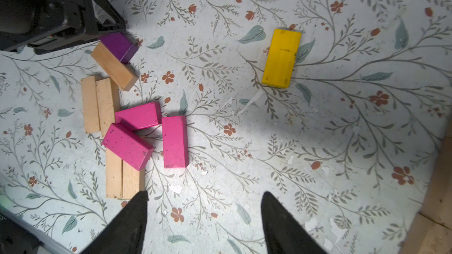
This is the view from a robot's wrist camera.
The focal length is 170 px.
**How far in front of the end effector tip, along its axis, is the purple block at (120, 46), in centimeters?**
18.1

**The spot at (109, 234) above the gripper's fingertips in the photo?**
Nope

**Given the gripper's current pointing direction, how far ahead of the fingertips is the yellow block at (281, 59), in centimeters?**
13.1

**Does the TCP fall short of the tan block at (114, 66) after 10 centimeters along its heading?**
Yep

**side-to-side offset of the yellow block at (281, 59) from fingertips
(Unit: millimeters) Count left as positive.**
-84

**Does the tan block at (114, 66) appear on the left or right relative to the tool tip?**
left

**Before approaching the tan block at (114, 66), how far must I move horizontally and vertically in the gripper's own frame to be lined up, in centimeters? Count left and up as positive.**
12.8, 2.9

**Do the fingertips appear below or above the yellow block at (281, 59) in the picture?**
Below

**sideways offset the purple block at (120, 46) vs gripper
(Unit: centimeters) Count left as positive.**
12.1

